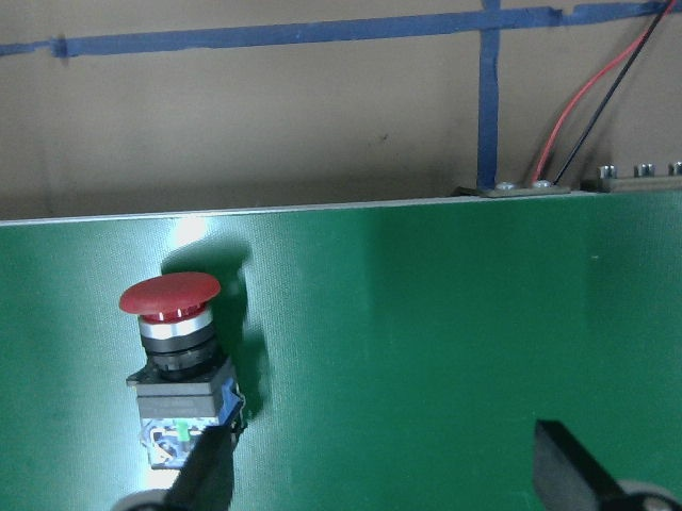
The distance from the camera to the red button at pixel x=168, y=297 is 19.6 centimeters.
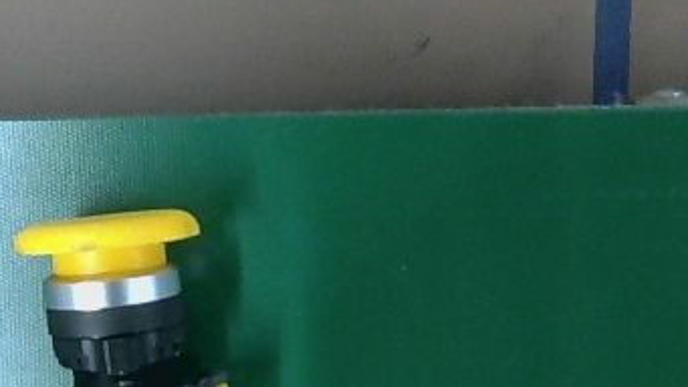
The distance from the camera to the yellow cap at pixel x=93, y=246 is 19.5 centimeters.
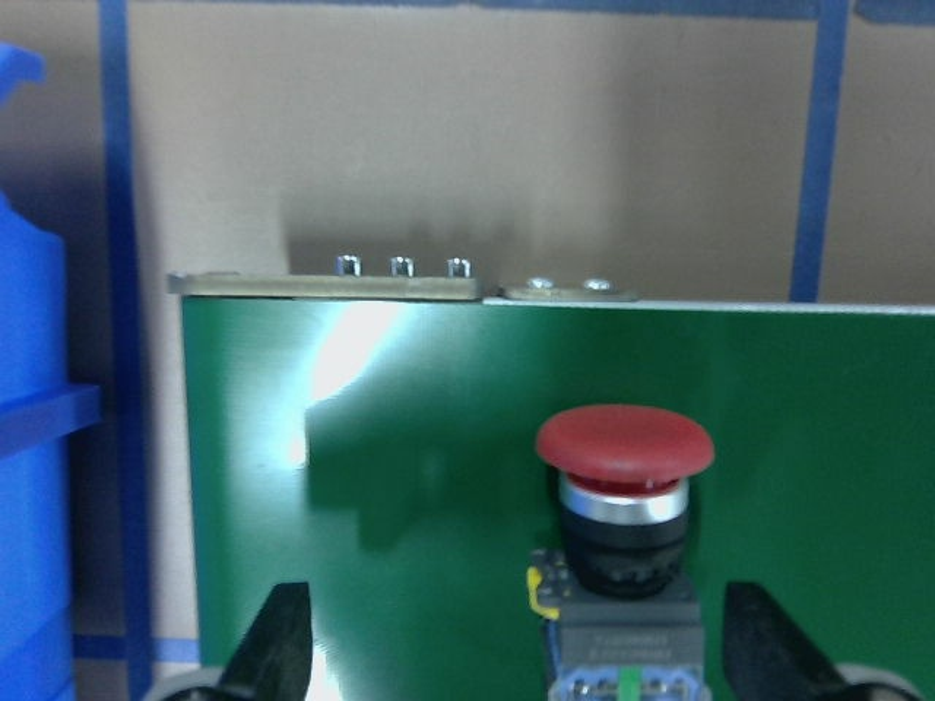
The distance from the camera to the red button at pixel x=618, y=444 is 16.6 centimeters.
